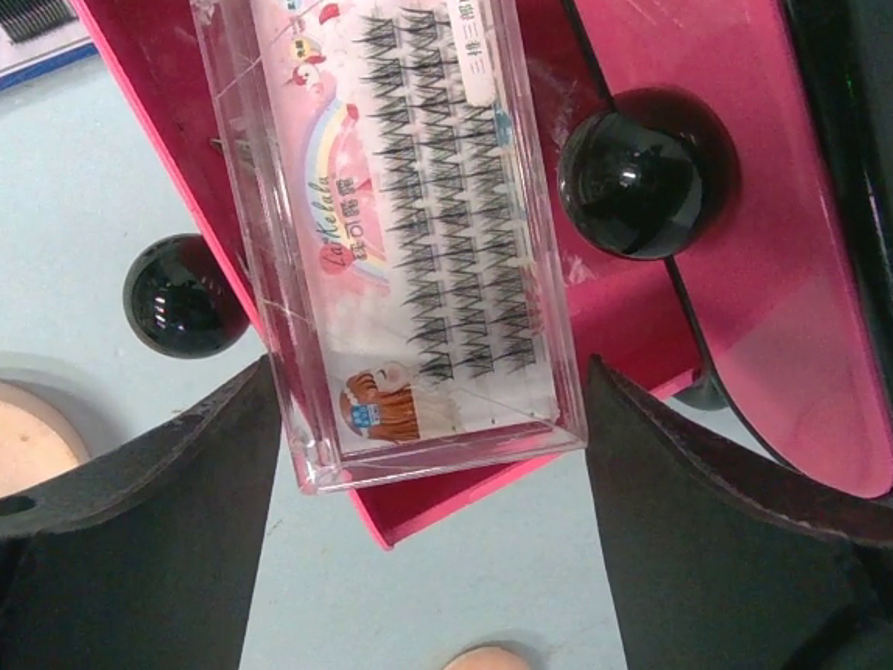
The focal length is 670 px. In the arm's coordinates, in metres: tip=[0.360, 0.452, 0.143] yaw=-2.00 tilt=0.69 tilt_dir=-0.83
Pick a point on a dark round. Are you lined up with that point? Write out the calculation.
Dark round: at (184, 311)
Where the gripper would land, going straight down: (433, 373)
Offset right in the image ≈ -0.052 m
Offset up in the image ≈ 0.012 m
Image right, in the arm's axes = (cos(yaw), sin(yaw)) = (cos(-2.00), sin(-2.00)) = (-0.416, -0.909)
Image up, in the arm's axes = (-sin(yaw), cos(yaw)) = (0.909, -0.416)
Move = offset right × image right + offset up × image up = -0.052 × (-0.416, -0.909) + 0.012 × (0.909, -0.416) = (0.033, 0.042) m
Target = tip + move = (0.360, 0.452) + (0.033, 0.042) = (0.393, 0.494) m
Length of the move = √(0.033² + 0.042²) = 0.053 m
Lined up (within 0.02 m)? 0.053 ≥ 0.02, so no
